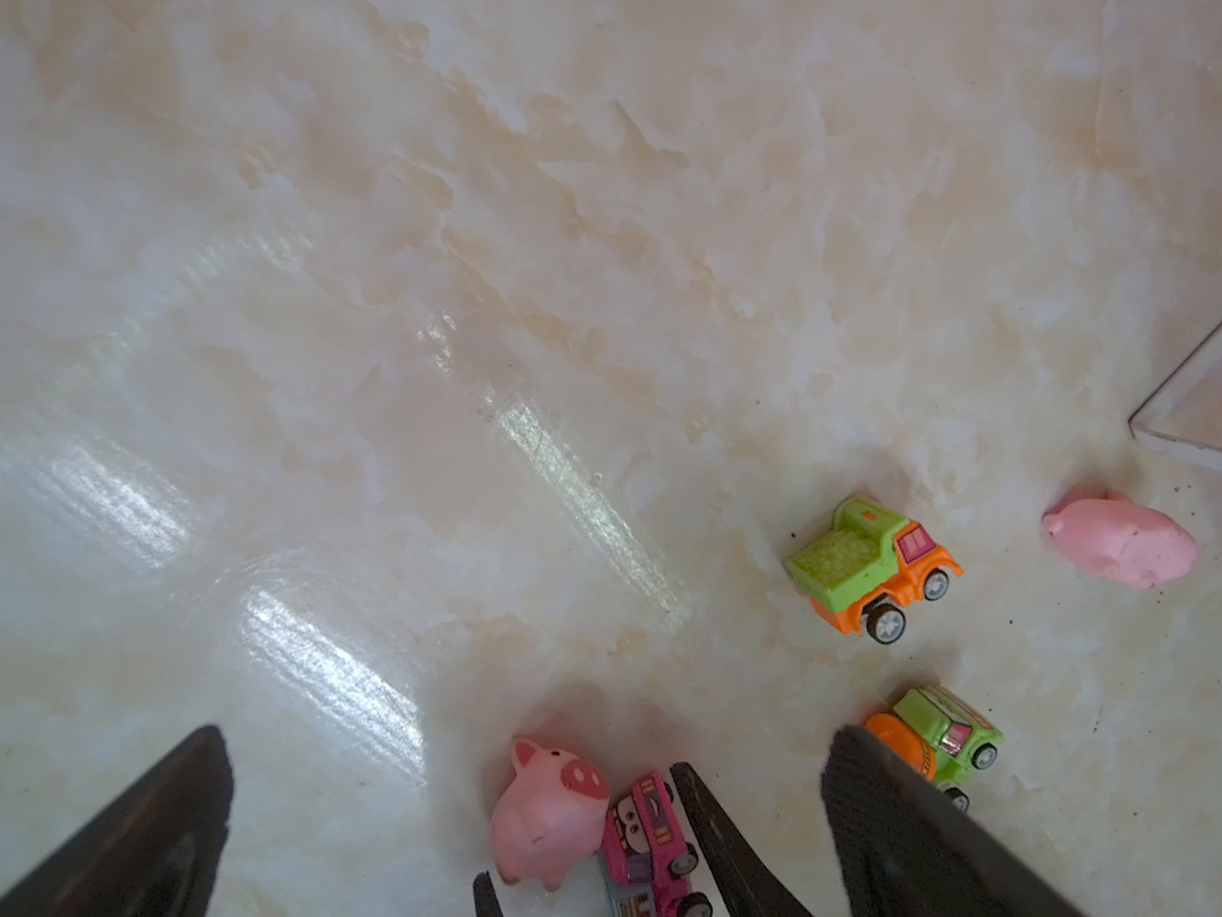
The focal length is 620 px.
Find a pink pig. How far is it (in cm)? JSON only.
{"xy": [548, 821], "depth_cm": 19.2}
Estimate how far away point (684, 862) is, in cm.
21.5
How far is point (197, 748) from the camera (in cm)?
8.6
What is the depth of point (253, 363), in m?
0.166
